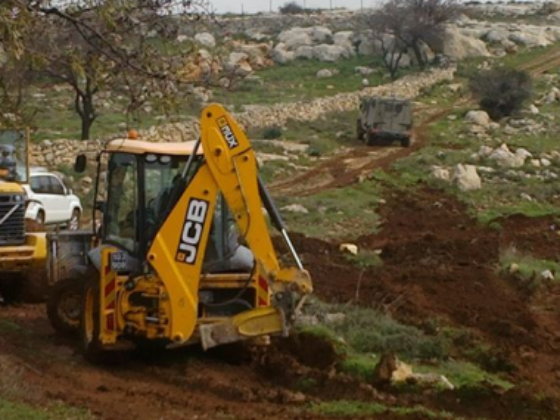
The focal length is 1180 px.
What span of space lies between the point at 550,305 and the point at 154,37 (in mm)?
9642

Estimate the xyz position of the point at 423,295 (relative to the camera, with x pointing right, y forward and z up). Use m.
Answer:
(2.06, 17.07, -1.23)

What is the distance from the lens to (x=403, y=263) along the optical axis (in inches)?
812

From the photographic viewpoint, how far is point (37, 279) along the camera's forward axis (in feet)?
53.2

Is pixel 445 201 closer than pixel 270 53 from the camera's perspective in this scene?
Yes

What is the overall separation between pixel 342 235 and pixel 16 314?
1021 cm

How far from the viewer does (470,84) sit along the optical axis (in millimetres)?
53458

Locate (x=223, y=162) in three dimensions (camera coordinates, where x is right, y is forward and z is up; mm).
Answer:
(-556, 11554, 462)

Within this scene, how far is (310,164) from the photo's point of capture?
3794 cm

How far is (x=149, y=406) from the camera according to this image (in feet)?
35.4

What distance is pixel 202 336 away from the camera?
450 inches

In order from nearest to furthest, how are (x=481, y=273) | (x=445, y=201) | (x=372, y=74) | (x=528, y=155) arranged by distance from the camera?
(x=481, y=273)
(x=445, y=201)
(x=528, y=155)
(x=372, y=74)

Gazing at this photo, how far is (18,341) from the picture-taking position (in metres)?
13.6

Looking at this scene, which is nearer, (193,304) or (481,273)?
(193,304)

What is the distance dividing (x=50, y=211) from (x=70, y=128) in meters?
18.2

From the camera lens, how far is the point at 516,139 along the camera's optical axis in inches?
1678

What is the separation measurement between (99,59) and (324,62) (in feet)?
218

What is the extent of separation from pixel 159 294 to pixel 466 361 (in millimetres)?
3593

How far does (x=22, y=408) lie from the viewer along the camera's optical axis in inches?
374

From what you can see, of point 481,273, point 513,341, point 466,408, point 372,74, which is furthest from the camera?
point 372,74

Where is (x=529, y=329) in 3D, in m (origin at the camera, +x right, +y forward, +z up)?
(3.13, 15.03, -1.50)

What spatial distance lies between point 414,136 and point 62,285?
3315cm

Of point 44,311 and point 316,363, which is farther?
point 44,311
